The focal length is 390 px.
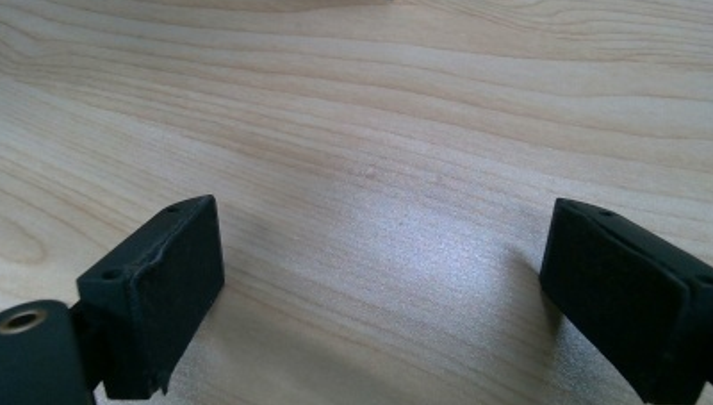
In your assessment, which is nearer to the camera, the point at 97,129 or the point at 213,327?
the point at 213,327

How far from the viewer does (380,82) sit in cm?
13.1

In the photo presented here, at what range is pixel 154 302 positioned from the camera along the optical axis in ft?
0.210

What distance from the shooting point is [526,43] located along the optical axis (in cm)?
14.1

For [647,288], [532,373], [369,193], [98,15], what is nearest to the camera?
[647,288]

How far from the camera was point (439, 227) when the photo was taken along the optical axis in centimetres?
10.8

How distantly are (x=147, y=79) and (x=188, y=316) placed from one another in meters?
0.093

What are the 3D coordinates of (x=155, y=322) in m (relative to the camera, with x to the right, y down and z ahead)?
(-0.034, 0.020, 0.065)

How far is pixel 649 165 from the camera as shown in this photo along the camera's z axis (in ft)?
0.388

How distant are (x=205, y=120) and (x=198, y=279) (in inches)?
2.46

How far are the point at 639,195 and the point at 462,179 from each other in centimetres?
5.1

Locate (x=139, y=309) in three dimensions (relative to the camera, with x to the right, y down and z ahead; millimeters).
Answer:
(-34, 17, 60)

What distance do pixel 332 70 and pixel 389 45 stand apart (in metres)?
0.023

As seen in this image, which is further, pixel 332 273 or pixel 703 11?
pixel 703 11

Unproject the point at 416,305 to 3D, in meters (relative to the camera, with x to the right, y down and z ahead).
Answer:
(0.015, 0.026, 0.099)

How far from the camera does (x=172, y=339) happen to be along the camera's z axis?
0.070 m

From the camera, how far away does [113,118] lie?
12.3 cm

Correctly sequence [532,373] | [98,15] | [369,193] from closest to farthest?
[532,373] < [369,193] < [98,15]

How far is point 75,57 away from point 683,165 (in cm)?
20.3

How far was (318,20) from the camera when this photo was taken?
14.5 cm

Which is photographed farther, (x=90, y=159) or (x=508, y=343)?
(x=90, y=159)

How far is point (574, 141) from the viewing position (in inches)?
4.79

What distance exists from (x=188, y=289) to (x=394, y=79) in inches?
3.70
